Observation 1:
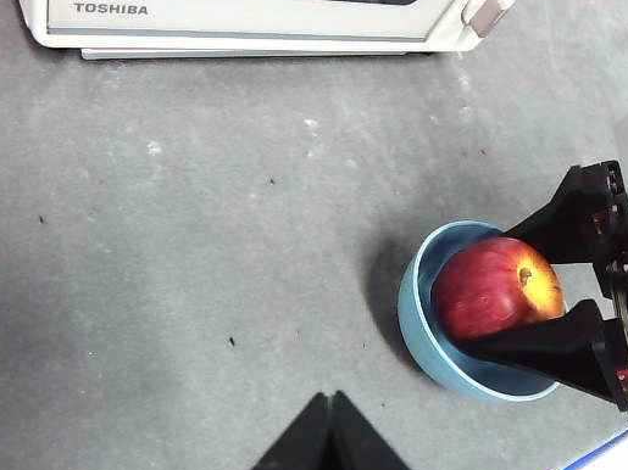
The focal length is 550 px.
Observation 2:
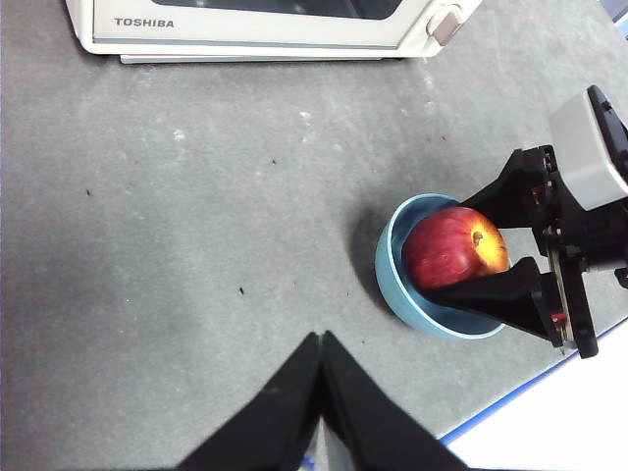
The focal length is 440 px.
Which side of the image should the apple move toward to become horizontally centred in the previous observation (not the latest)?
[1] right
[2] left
2
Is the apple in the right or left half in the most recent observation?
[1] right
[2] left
1
